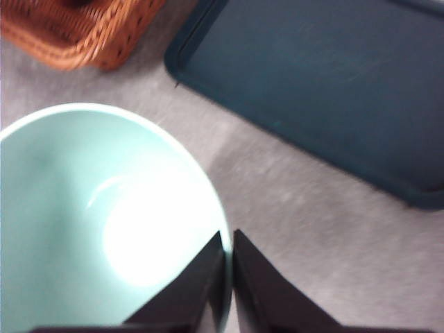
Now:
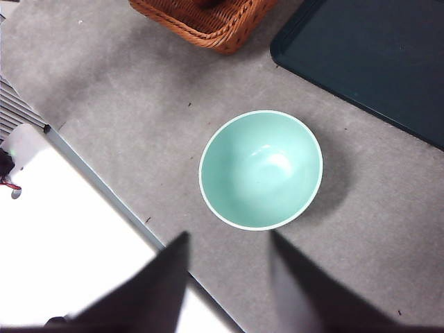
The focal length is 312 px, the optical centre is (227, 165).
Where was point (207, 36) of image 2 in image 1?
[63, 54]
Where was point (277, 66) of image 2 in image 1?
[175, 85]
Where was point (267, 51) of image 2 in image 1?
[161, 65]
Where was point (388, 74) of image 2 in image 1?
[315, 94]
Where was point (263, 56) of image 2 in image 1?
[157, 72]
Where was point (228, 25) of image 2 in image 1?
[91, 36]
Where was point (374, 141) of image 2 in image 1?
[305, 186]
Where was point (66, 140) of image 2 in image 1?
out of view
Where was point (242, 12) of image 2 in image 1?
[110, 16]
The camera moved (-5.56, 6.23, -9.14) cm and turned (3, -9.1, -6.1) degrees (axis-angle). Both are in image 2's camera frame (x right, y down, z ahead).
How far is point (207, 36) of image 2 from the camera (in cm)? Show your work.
Match in image 1: (63, 54)
Lens distortion: small
Without the rotation = (63, 54) rotated by (-3, 9.1, 6.1) degrees = (135, 66)
Disparity in x = 135 - 207 = -72 px
Pixels from centre = 135 - 227 = -92 px
Depth = (focal length × move right - pixels from centre × move ahead) / disparity = (312 × (-5.56) - (-92) × (-9.14)) / (-72) = (-1734.72 - 840.88) / (-72) = -2575.6 / (-72) = 35.8 cm
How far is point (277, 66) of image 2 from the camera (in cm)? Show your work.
Match in image 1: (175, 85)
Lens distortion: small
Without the rotation = (175, 85) rotated by (-3, 9.1, 6.1) degrees = (233, 101)
Disparity in x = 233 - 277 = -44 px
Pixels from centre = 233 - 227 = 6 px
Depth = (focal length × move right - pixels from centre × move ahead) / disparity = (312 × (-5.56) - 6 × (-9.14)) / (-44) = (-1734.72 - (-54.84)) / (-44) = -1679.88 / (-44) = 38.2 cm
